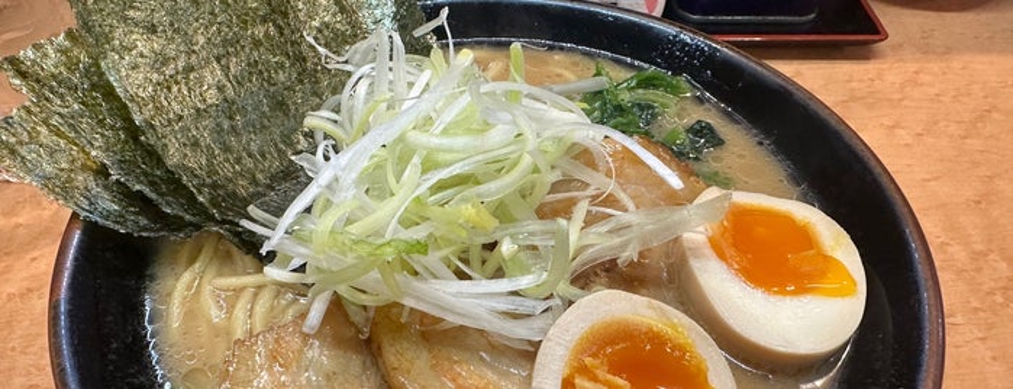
> Jaw opening for the soft-boiled egg half at [773, 280]? [mm] Just the number.
46
> What is the depth value of the spinach leaf at [693, 140]? [mm] Just the number.
327
> Tell me the distance between the egg yolk at [777, 253] and the shredded white scallion at [451, 192]. [mm] Just the number.
81
> Can u tell how long the shredded white scallion at [451, 192] is
[mm] Just the number.
110
> What's the range from the camera to the green vegetable at [647, 111]? [mm] Just the number.
334
